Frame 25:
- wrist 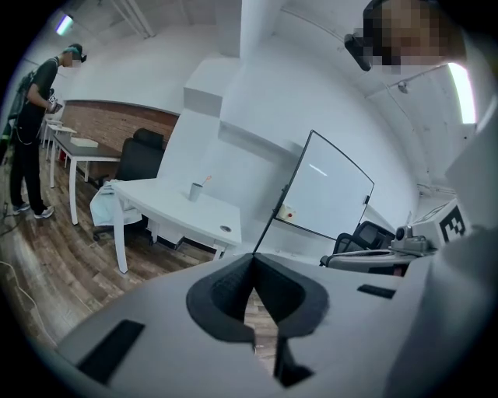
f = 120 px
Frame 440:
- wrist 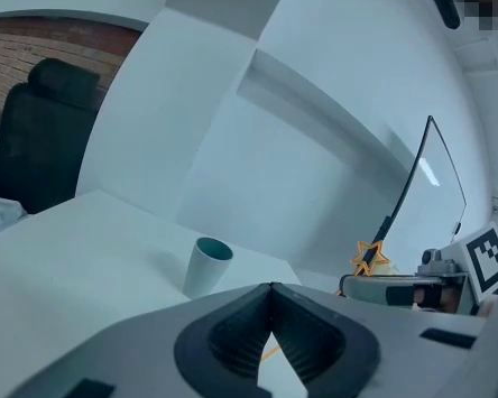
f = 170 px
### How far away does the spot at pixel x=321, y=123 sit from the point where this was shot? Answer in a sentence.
The range from the camera to the spot at pixel x=321, y=123 is 771mm.

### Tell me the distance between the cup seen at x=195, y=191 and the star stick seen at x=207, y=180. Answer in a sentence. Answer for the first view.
The estimated distance from the star stick seen at x=207, y=180 to the cup seen at x=195, y=191 is 473mm.

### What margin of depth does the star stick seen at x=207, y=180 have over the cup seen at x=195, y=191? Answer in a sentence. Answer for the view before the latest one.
The camera's distance to the star stick seen at x=207, y=180 is greater than its distance to the cup seen at x=195, y=191 by 442mm.

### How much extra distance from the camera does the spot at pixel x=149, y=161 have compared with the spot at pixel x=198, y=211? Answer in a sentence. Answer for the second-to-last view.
Relative to the camera, the spot at pixel x=149, y=161 is deeper than the spot at pixel x=198, y=211 by 307mm.

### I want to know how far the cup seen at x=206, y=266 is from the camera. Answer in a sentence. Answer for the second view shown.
The cup seen at x=206, y=266 is at a depth of 293mm.

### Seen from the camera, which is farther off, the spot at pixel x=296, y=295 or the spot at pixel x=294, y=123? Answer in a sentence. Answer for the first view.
Of the spot at pixel x=296, y=295 and the spot at pixel x=294, y=123, the more distant from the viewpoint is the spot at pixel x=294, y=123.

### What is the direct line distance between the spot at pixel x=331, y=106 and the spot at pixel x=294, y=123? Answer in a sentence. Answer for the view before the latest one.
The vector from the spot at pixel x=331, y=106 to the spot at pixel x=294, y=123 has a length of 630mm.

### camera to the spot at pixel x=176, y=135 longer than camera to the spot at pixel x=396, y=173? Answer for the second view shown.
Nope.

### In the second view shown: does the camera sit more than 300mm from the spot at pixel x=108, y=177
Yep.

